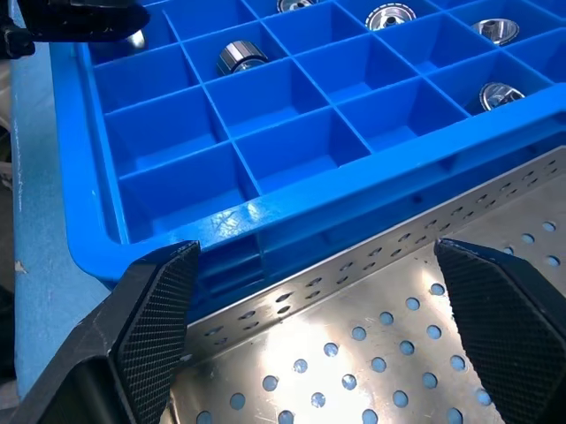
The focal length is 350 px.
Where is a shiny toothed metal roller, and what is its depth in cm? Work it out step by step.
Position in the image: (240, 56)
Endpoints: (218, 62), (259, 49)
Span in pixels = √((259 − 218)² + (62 − 49)²) = 43 px
Actual span ≈ 2.8 cm
Depth = focal length × actual span / span in pixels = 350 × 2.8 / 43 = 22.8 cm
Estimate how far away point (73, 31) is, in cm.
18.4
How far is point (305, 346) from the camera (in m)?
0.166
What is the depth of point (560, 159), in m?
0.178
